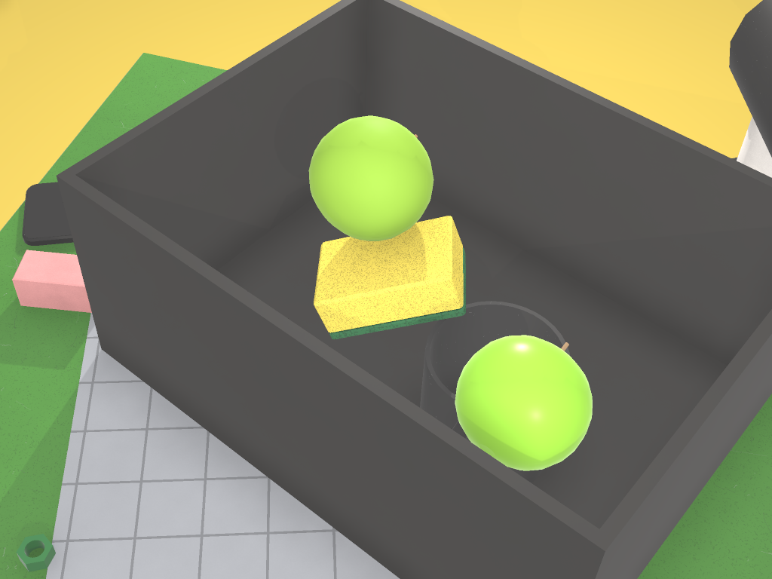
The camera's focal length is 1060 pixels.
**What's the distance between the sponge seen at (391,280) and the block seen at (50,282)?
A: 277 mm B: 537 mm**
A

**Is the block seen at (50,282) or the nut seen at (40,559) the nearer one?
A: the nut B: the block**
A

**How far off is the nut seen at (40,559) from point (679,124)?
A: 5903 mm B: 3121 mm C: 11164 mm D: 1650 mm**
D

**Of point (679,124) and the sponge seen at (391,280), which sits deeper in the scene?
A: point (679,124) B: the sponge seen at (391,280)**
A

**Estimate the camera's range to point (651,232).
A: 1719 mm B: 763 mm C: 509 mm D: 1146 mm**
B

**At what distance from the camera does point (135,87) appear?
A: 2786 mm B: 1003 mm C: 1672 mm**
B

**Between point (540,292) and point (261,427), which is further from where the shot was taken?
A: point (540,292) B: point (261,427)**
A

